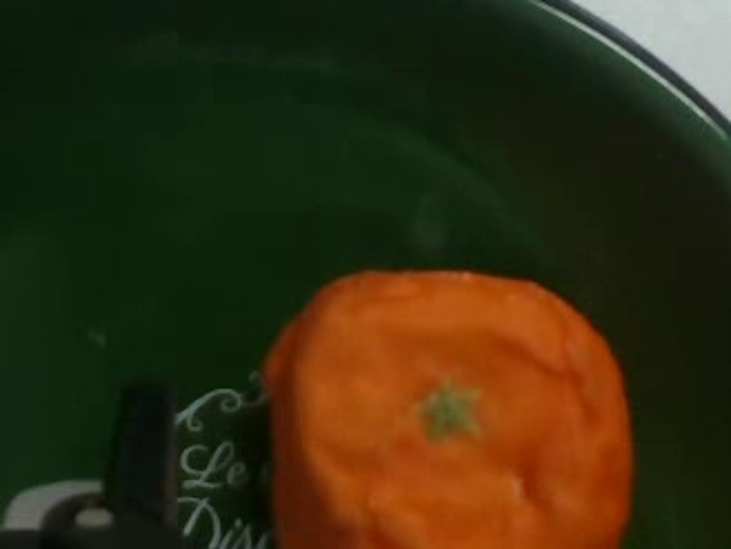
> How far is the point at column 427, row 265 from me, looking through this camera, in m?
Around 0.258 metres.
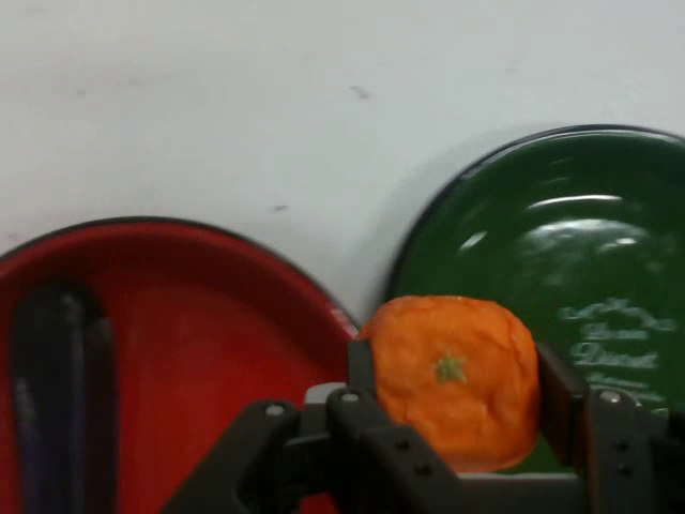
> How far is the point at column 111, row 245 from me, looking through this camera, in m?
Around 0.303 metres.
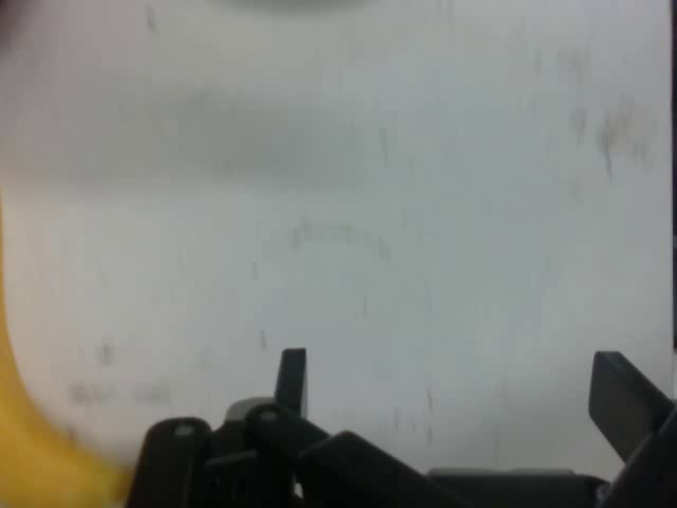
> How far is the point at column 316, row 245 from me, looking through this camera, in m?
Around 0.336 metres.
